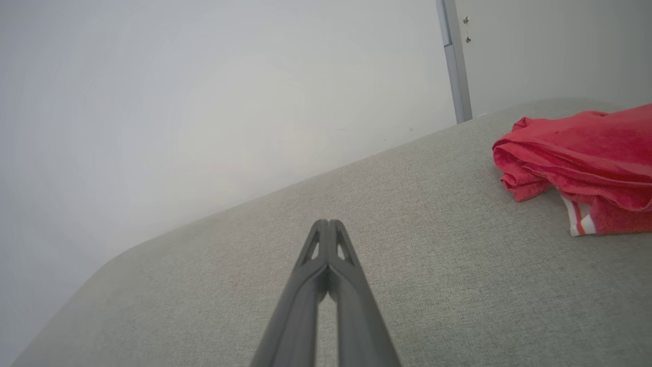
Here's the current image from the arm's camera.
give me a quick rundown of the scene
The gripper's two grey fingers point out over a grey textured surface, with a crumpled red cloth lying off to the right. Behind it are plain pale walls or panels with a grey metal strip running up between them.
How far away from the viewer does the point at (201, 285) sit?
31.2 cm.
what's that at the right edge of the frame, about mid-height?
a crumpled red cloth
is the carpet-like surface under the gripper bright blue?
No, that surface is a plain grey.
What's the 3D distance the point at (598, 342) to the point at (201, 285)?
About 36.0 cm apart.
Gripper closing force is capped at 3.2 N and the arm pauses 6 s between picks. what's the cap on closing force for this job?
The closing force is capped at 3.2 N.
